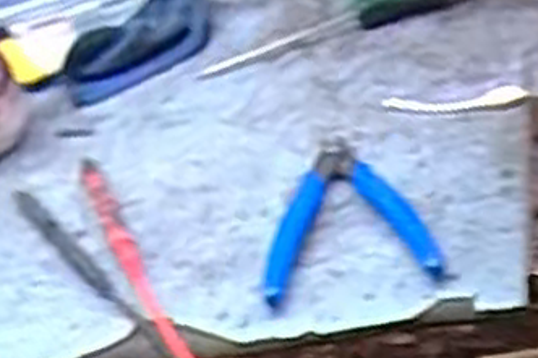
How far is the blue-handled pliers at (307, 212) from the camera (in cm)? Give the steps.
Opposite edges: (264, 268), (447, 268)
Real size across the line of sight ≈ 8.7 cm
Size in pixels = 447 − 264 = 183 px
Focal length ≈ 1170 px
Depth = focal length × real size / size in pixels = 1170 × 8.7 / 183 = 55.6 cm
